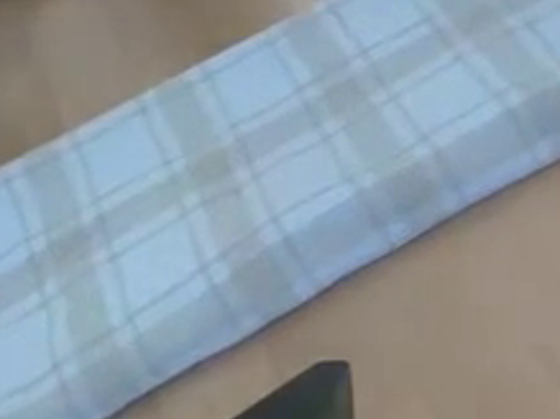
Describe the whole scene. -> A long strip of pale blue and beige checked cloth lies diagonally across a plain tan surface. A dark gripper finger pokes in at the bottom edge. The picture is somewhat blurry.
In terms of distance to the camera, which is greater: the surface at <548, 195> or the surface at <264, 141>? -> the surface at <264, 141>
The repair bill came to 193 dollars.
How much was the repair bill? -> 193 dollars
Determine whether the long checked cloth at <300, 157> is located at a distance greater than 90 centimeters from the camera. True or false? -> false
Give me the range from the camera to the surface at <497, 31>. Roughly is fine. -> around 39 centimeters
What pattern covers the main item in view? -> It has a plaid pattern of crossing bands and thin lines.
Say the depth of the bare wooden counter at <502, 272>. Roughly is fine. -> around 33 centimeters
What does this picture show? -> It shows a long, light-coloured checked cloth lying on a tan surface, with a dark gripper tip below it.
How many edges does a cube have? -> Twelve edges
